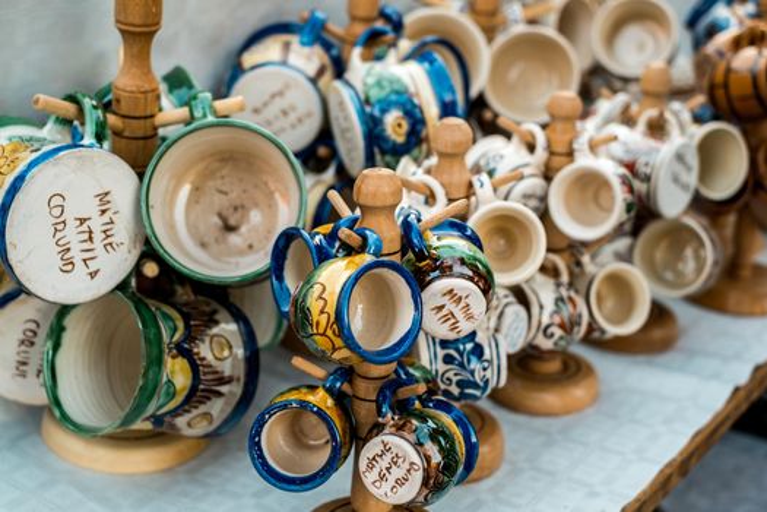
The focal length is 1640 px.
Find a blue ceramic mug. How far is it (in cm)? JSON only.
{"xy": [303, 435], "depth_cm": 77.9}
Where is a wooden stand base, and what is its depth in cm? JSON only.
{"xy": [120, 449], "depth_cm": 88.5}
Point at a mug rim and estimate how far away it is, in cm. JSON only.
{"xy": [154, 168], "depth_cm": 83.8}
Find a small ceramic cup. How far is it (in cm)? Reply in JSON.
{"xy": [149, 366], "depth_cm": 82.8}
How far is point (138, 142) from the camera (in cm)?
85.8
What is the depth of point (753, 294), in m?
1.159
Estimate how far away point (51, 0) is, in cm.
89.9
